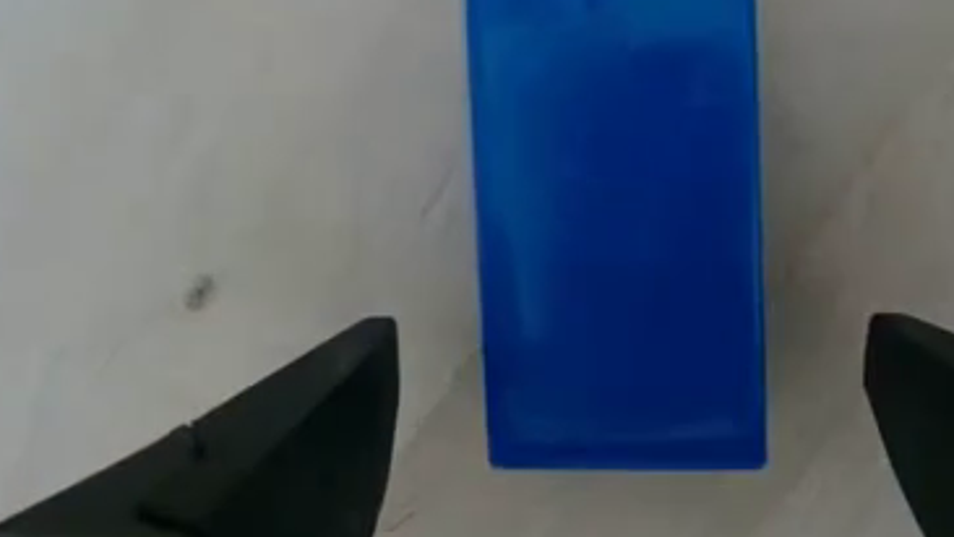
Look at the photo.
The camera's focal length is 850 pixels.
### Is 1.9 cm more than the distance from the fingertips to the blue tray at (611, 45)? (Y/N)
N

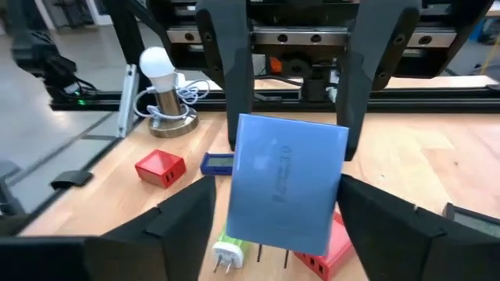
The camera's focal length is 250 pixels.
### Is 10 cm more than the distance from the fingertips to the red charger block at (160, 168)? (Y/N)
N

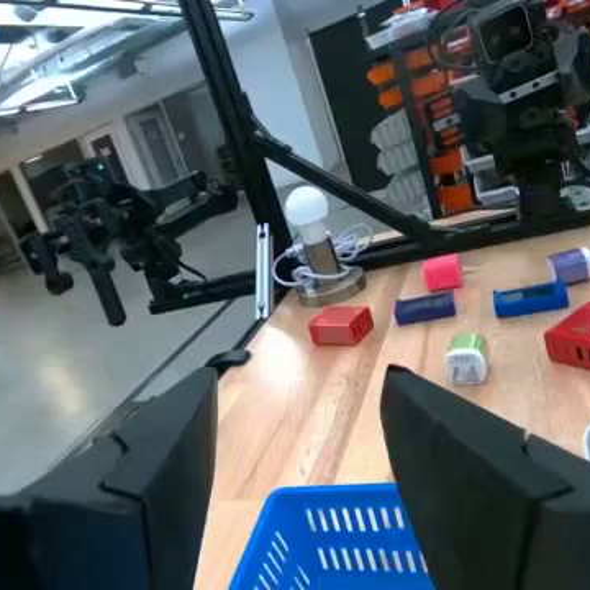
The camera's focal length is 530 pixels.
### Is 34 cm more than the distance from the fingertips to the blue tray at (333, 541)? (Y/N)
Y

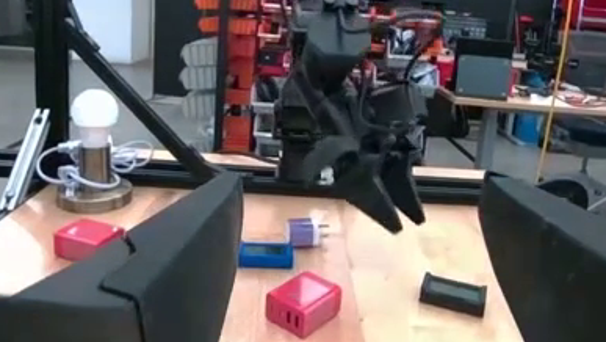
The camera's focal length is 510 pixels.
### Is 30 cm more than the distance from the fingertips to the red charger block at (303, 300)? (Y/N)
N

